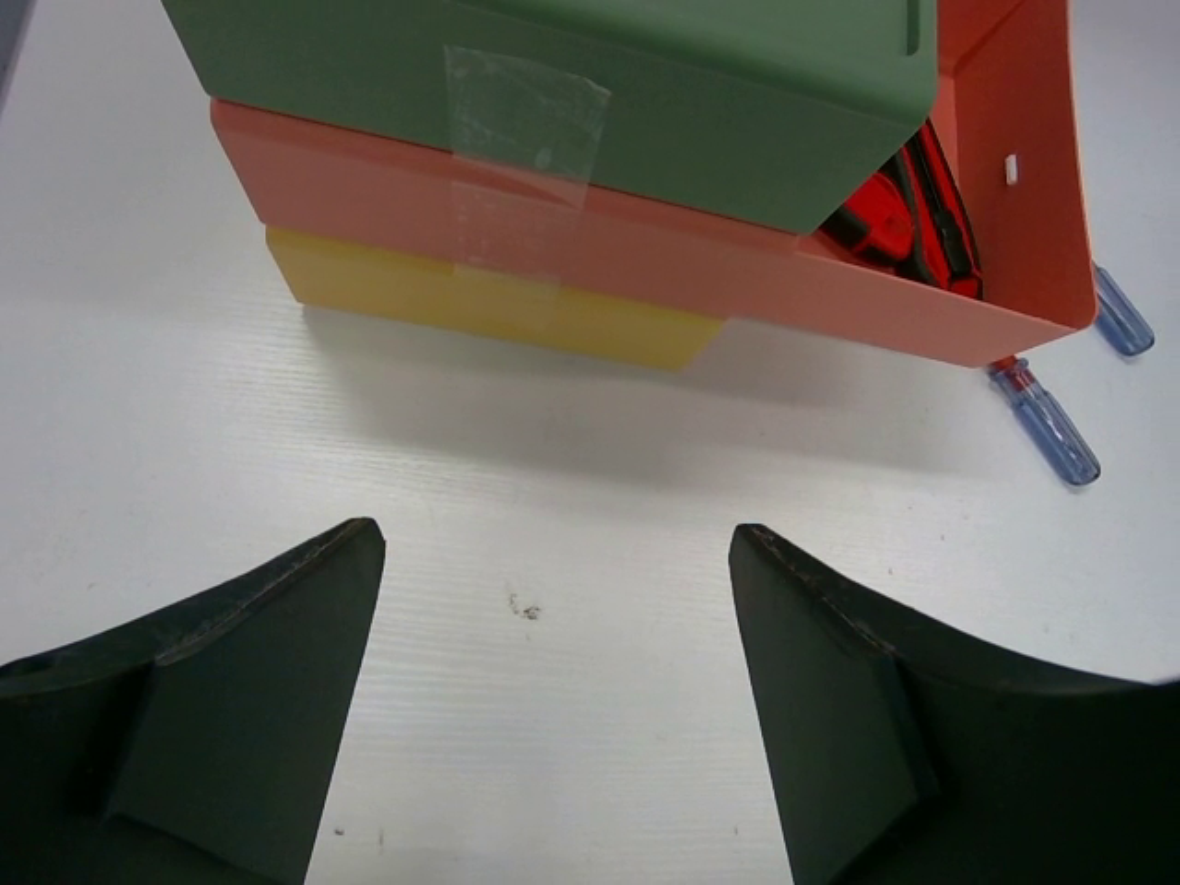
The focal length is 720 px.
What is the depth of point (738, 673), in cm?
35.6
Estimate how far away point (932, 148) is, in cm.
34.9
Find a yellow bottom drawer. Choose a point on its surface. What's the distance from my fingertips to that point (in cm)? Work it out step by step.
Where the fingertips would meet: at (555, 536), depth ≈ 14.9 cm
Yellow bottom drawer: at (338, 275), depth ≈ 31.5 cm
Forward = object depth - fingertip depth = 31.5 - 14.9 = 16.6 cm
Right of the fingertips ≈ -10.1 cm
Down from the fingertips ≈ -9.5 cm
Distance = √(forward² + right² + down²) = √(16.6² + (-10.1)² + (-9.5)²) = 21.6 cm
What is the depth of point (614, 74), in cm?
18.3
